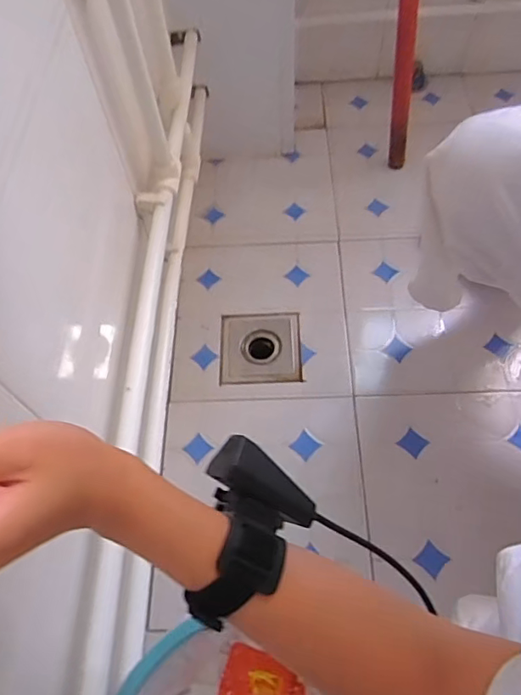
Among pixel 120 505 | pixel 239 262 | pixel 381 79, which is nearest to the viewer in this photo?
pixel 120 505

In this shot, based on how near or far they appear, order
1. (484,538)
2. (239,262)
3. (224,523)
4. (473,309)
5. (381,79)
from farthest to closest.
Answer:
(381,79)
(239,262)
(473,309)
(484,538)
(224,523)

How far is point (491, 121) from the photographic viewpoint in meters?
0.44

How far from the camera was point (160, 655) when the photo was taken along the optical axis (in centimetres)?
41.3

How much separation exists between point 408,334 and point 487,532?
301 mm

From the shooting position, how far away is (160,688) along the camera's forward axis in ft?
1.48

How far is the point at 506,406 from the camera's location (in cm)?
74.0

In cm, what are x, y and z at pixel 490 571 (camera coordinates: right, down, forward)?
(27.6, 26.9, 62.3)

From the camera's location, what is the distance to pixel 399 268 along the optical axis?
2.883ft

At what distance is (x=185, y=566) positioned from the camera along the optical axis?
27.0cm

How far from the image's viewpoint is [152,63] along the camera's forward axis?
686mm

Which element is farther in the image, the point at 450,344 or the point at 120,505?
the point at 450,344

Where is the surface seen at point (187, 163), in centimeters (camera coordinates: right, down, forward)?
(-10.9, -27.7, 78.4)

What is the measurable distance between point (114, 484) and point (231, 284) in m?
0.65

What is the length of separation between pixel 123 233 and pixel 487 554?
1.944 feet

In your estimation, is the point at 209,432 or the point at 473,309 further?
the point at 473,309

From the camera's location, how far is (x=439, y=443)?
2.359ft

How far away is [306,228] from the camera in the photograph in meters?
0.93

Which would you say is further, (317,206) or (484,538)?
(317,206)

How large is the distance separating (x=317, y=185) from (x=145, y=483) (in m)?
0.82

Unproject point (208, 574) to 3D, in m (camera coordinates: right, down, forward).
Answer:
(-0.027, 0.117, 0.267)

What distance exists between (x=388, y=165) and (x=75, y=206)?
2.104 ft

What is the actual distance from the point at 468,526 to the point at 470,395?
0.19 m
